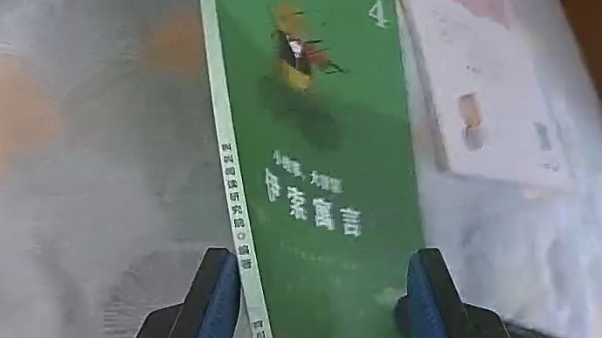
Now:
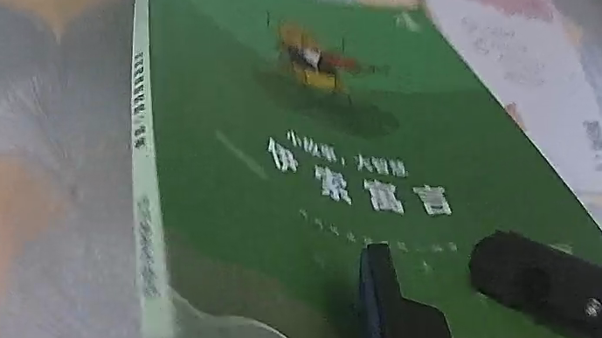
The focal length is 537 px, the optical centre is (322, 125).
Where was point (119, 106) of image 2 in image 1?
[123, 30]
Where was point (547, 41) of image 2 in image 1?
[506, 45]
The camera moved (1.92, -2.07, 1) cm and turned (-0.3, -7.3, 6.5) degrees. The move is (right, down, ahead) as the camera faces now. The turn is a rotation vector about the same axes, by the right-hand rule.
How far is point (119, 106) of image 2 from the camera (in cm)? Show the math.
Same point in image 1: (123, 30)
Lens distortion: too large to triangulate
Depth ~ 18.0 cm
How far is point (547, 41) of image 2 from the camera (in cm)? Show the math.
Same point in image 1: (506, 45)
Lens distortion: too large to triangulate
Depth ~ 35.6 cm
